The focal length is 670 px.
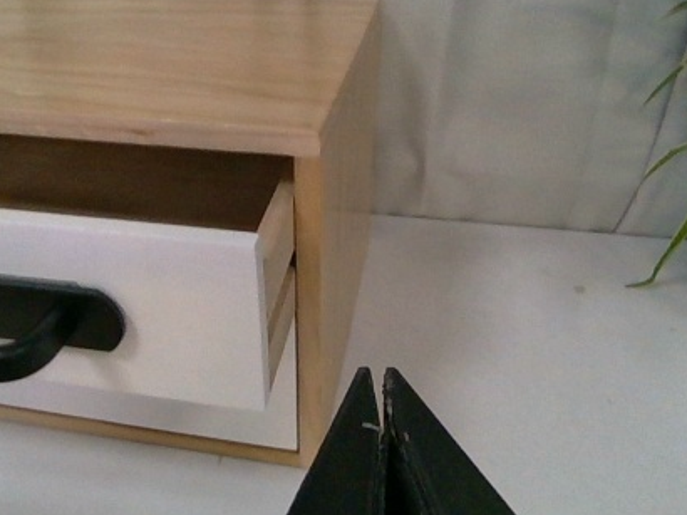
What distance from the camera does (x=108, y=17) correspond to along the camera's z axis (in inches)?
16.93

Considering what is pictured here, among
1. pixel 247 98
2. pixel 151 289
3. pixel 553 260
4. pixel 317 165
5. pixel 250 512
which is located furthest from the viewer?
pixel 553 260

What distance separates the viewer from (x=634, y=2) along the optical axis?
1.634 feet

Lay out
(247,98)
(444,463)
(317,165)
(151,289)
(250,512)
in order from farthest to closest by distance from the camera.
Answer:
1. (250,512)
2. (247,98)
3. (317,165)
4. (151,289)
5. (444,463)

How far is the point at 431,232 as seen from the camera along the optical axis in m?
0.616

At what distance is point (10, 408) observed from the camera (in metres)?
0.404

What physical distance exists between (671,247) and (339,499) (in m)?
0.533

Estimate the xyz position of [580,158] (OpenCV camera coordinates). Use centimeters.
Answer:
(20.1, -8.5, 57.6)

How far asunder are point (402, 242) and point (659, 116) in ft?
0.759

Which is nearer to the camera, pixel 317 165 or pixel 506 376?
pixel 317 165

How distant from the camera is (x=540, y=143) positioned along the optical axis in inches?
22.52

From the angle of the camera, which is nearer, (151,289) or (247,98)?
(151,289)

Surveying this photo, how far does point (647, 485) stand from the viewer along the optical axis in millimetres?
398

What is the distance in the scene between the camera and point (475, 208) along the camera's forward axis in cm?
62.1

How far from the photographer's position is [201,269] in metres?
0.231

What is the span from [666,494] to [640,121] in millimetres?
297

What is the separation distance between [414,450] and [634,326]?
48.4 centimetres

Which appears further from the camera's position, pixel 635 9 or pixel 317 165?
pixel 635 9

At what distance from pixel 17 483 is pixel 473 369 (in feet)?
0.975

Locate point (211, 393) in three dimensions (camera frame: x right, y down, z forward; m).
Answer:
(-0.053, 0.054, 0.266)

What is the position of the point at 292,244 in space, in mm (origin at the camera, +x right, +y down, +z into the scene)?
(-23, -6, 295)

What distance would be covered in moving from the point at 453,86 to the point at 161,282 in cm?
37.8

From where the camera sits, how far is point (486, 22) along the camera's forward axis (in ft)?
1.696
